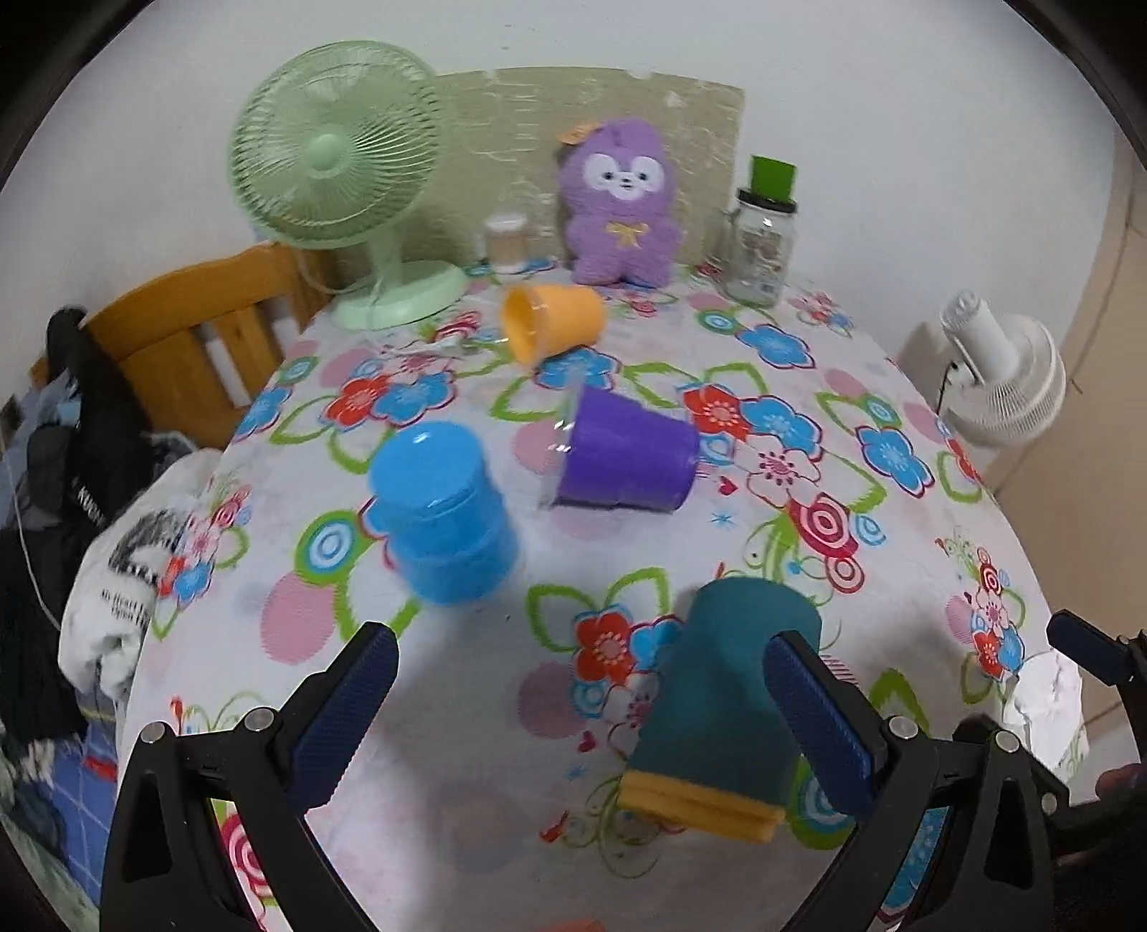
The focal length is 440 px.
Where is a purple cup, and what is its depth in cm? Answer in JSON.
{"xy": [615, 451], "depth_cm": 22.1}
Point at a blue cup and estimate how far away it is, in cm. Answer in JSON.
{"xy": [439, 506], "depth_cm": 17.3}
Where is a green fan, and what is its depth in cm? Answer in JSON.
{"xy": [340, 160], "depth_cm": 24.9}
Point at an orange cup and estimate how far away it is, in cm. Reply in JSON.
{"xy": [547, 322], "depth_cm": 32.4}
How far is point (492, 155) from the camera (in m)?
0.430
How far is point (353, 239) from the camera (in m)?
0.340
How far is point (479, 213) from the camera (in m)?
0.491
